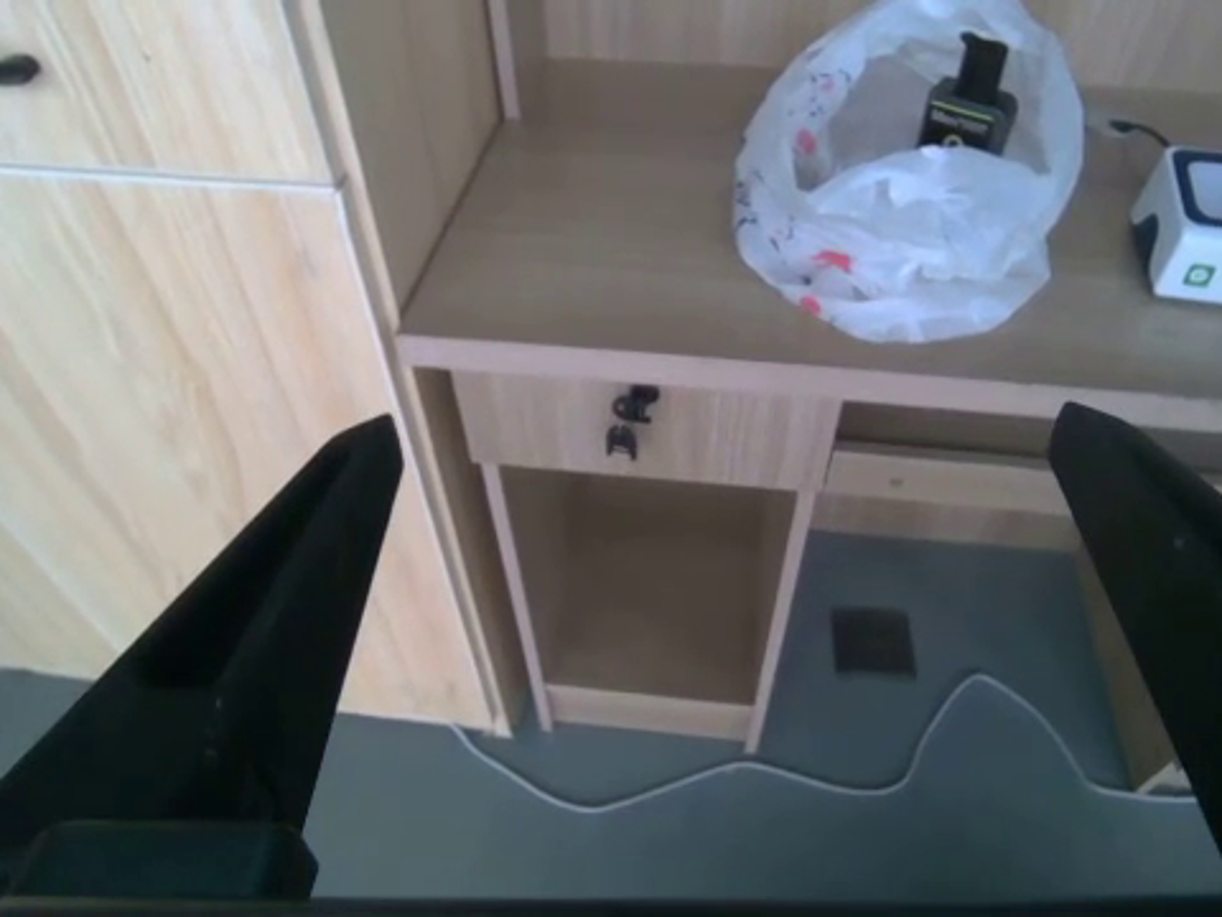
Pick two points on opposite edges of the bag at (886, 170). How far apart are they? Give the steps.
True span ≈ 22.1 cm
Edges: (737, 170), (1078, 170)
Apparent span = 1078 - 737 = 341 px
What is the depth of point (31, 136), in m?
0.46
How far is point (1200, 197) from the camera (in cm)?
56.9
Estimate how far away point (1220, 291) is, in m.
0.57
